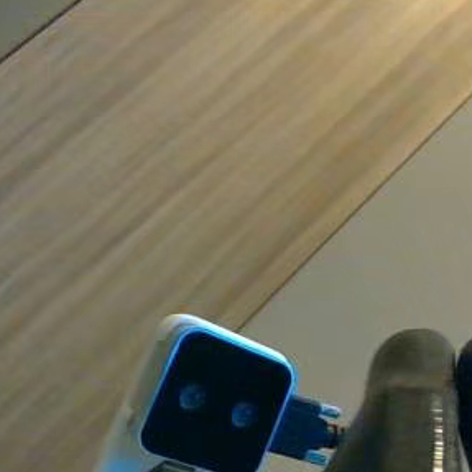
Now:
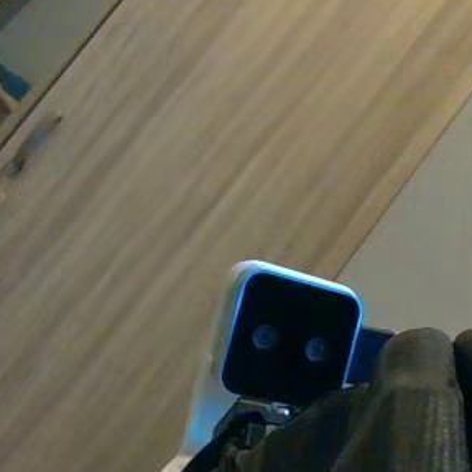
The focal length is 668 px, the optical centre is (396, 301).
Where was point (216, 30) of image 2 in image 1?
[160, 58]
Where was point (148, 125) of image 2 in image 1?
[73, 140]
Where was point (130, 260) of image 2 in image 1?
[30, 276]
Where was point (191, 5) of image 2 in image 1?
[138, 30]
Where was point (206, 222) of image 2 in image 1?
[119, 248]
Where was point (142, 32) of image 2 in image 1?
[82, 46]
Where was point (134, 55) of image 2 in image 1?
[69, 67]
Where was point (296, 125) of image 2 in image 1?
[228, 165]
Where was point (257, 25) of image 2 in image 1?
[203, 61]
